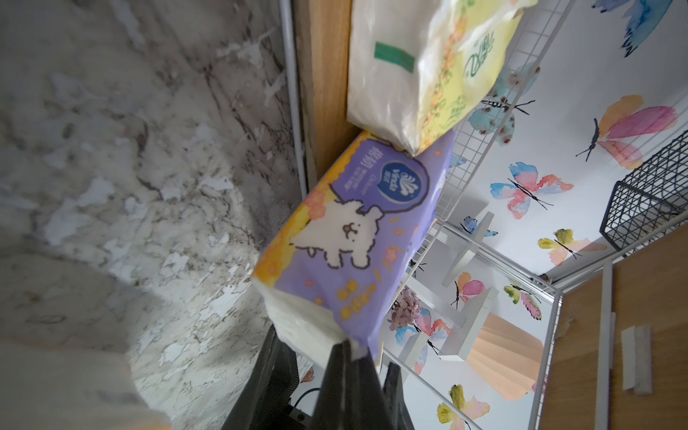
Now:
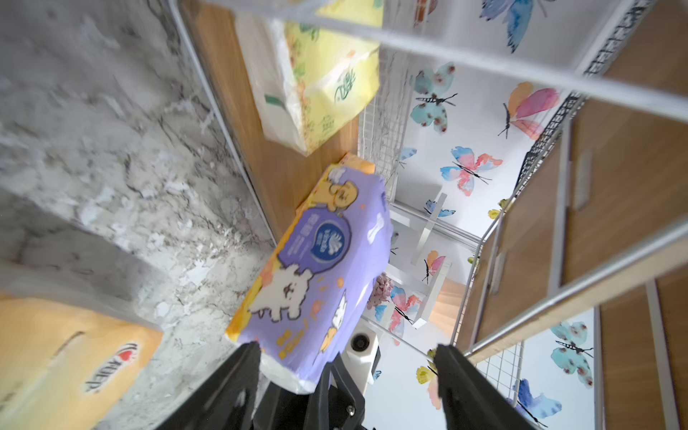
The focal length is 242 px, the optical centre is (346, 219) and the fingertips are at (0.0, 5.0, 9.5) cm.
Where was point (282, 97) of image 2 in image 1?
[414, 48]
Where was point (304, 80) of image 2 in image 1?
[467, 18]
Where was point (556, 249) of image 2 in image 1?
out of view
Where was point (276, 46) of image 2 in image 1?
out of view
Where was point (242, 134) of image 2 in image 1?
[318, 105]
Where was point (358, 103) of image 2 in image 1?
[483, 87]
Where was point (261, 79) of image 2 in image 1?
[385, 11]
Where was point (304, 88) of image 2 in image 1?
[461, 35]
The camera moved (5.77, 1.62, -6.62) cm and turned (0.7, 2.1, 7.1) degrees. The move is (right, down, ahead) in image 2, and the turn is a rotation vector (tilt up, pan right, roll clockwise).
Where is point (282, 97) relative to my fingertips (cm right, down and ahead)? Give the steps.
In image 1: (414, 48)
Lens distortion: small
Corrected for the turn = (414, 48) rotated by (-0.7, -2.1, -7.1) degrees = (383, 47)
Shift in x = 383 − 282 = 101 px
Pixels from centre = 383 − 346 = 37 px
Depth = (focal length × move right − pixels from centre × move ahead) ÷ shift = (242 × 5.77 − 37 × (-6.62)) ÷ 101 = (1396.34 − (-244.94)) ÷ 101 = 1641.28 ÷ 101 = 16.3 cm
Right of the camera ≈ -4.4 cm
Down from the camera ≈ -7.6 cm
From the fingertips = (right, down, depth) − fingertips = (-4.4, -7.6, 16.3) − (0.0, 5.0, 9.5) = (-4.4, -12.6, 6.8) cm
Between the fingers? no
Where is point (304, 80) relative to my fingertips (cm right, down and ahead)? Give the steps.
In image 1: (467, 18)
Lens distortion: small
Corrected for the turn = (467, 18) rotated by (-0.7, -2.1, -7.1) degrees = (430, 14)
Shift in x = 430 − 304 = 126 px
Pixels from centre = 430 − 346 = 84 px
Depth = (focal length × move right − pixels from centre × move ahead) ÷ shift = (242 × 5.77 − 84 × (-6.62)) ÷ 126 = (1396.34 − (-556.08)) ÷ 126 = 1952.42 ÷ 126 = 15.5 cm
Right of the camera ≈ -2.8 cm
Down from the camera ≈ -8.3 cm
From the fingertips = (right, down, depth) − fingertips = (-2.8, -8.3, 15.5) − (0.0, 5.0, 9.5) = (-2.8, -13.3, 6.0) cm
Between the fingers? no
